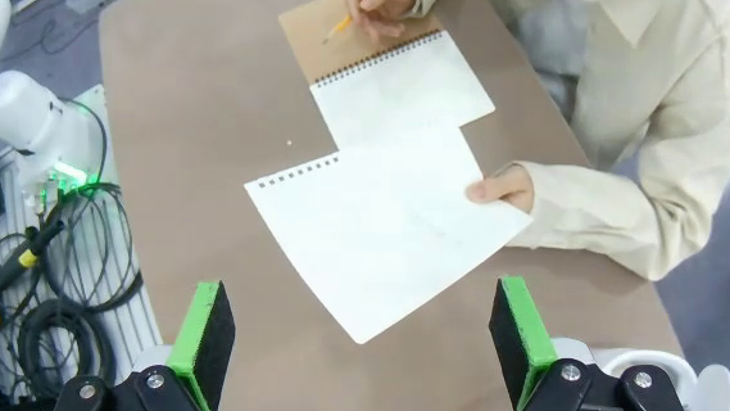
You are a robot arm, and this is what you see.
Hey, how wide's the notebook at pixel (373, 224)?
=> 26 cm or so.
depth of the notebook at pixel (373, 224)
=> About 56 cm.
